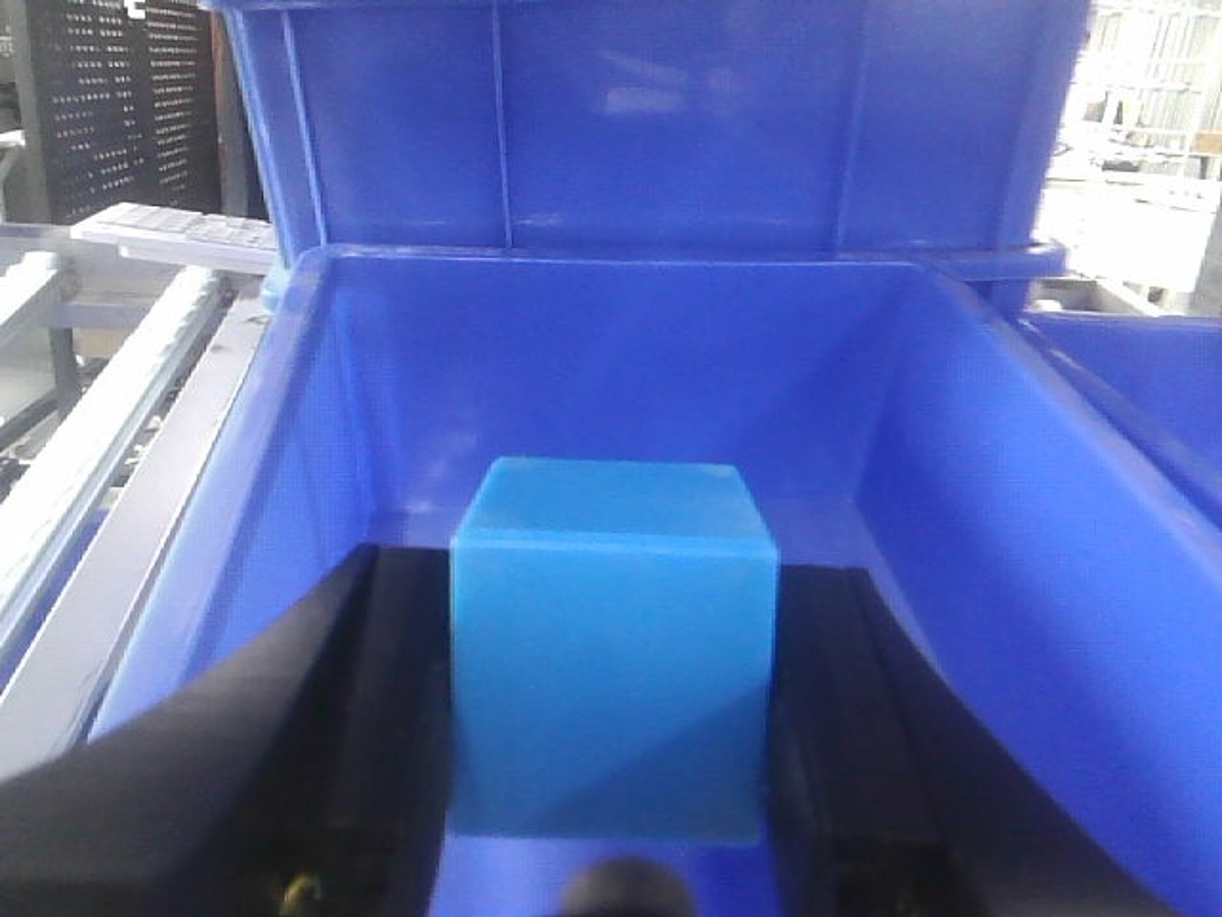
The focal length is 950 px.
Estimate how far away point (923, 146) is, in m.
0.550
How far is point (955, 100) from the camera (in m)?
0.540
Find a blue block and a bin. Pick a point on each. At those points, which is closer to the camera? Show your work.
Blue block: at (611, 631), depth ≈ 10.3 cm
Bin: at (993, 495), depth ≈ 43.8 cm
Comparison: 10.3 < 43.8
Closer: blue block
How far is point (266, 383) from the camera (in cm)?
40.2
